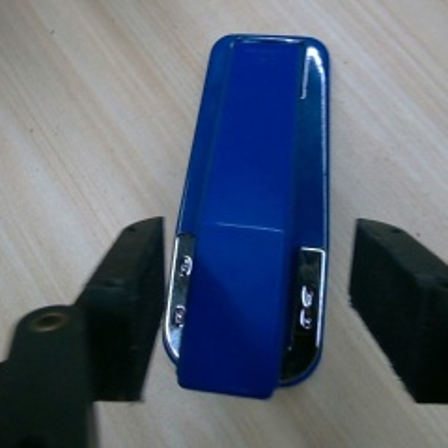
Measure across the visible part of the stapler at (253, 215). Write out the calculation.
True span: about 5.4 cm
Opposite edges: (179, 208), (327, 222)
Apparent span = sqrt((327 - 179)^2 + (222 - 208)^2) = 149 px
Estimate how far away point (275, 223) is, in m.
0.103
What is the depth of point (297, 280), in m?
0.136
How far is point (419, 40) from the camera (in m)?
0.167
